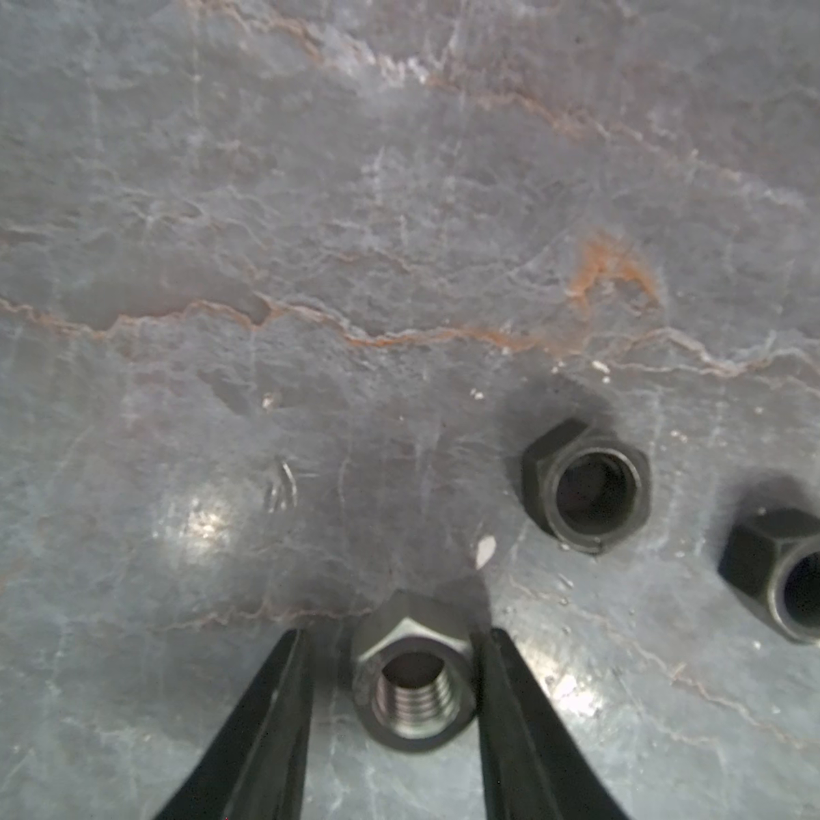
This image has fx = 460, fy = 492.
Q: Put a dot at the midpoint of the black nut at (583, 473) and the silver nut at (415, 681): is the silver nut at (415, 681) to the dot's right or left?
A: left
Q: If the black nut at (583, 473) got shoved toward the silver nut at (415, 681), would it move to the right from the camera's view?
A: no
